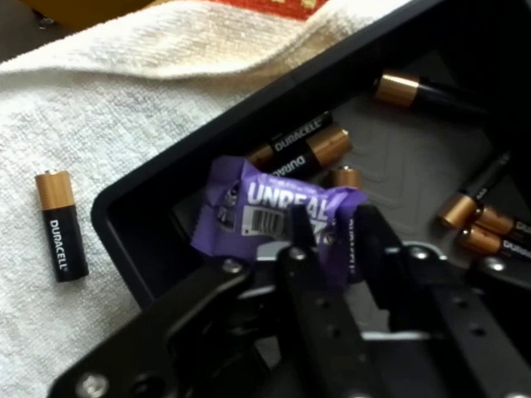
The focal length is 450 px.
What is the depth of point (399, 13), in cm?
15.4
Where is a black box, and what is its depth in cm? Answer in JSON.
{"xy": [504, 28], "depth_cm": 16.0}
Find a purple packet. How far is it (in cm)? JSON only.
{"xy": [257, 218], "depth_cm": 16.6}
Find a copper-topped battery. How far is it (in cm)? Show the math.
Pixel: (62, 225)
Edges: (51, 172), (72, 280)
Size in pixels = √((72 - 51)² + (280 - 172)²) = 110 px
Actual size ≈ 4.7 cm
Depth = focal length × actual size / size in pixels = 450 × 4.7 / 110 = 19.2 cm
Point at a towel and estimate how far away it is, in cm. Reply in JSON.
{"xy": [133, 113], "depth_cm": 20.3}
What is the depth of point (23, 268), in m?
0.208
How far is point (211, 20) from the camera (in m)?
0.194
